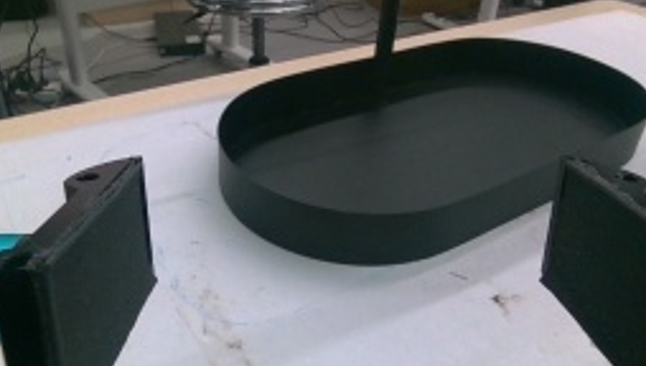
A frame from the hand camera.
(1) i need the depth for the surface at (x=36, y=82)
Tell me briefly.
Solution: Estimated at 1752 millimetres.
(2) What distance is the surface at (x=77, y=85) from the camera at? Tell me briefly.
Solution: About 1677 millimetres from the camera.
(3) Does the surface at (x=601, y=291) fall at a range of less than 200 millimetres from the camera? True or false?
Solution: True
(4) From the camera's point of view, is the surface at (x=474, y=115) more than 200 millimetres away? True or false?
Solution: True
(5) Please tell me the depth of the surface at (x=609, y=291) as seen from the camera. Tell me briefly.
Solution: Depth: 88 millimetres.
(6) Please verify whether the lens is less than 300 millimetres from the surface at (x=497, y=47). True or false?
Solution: False
